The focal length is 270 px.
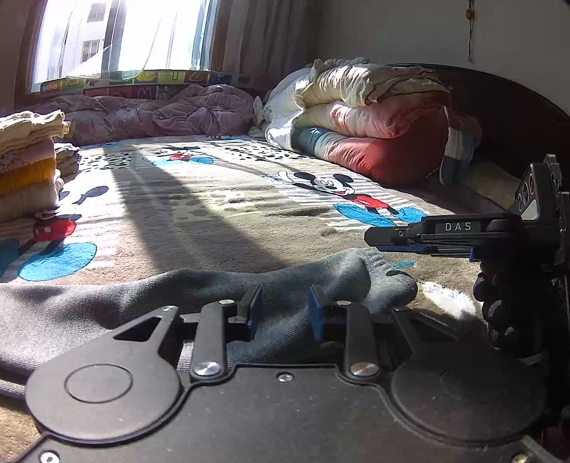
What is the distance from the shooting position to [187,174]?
578 millimetres

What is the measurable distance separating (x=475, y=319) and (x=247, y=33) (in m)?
2.028

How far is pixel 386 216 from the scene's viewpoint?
19.73 inches

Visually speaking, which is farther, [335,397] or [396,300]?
[396,300]

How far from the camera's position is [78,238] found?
27.9 cm

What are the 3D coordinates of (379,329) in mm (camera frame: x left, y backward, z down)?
(-33, -86, 36)

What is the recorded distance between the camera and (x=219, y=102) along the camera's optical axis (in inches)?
56.35

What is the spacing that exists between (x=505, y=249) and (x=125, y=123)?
5.064 feet

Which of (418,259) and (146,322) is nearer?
(146,322)

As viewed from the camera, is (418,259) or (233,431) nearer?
(233,431)

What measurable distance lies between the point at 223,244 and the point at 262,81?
1.801 metres

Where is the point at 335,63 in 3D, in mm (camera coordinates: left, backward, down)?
(-222, -1035, -760)

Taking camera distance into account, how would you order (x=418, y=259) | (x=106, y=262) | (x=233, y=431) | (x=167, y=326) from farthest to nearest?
1. (x=418, y=259)
2. (x=106, y=262)
3. (x=167, y=326)
4. (x=233, y=431)

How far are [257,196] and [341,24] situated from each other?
5.860 feet

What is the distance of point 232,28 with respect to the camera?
4.796ft

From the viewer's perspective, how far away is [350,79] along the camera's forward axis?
0.779 meters

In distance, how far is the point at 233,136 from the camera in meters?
1.321

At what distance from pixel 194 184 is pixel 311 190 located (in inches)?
10.09

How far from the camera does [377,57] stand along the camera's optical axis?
1329mm

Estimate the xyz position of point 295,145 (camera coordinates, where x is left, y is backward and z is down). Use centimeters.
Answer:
(-3.5, -105.1, -34.2)

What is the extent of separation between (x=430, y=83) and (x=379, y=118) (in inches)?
13.27

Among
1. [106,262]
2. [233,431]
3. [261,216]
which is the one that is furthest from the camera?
[261,216]

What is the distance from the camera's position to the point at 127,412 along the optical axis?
40 millimetres
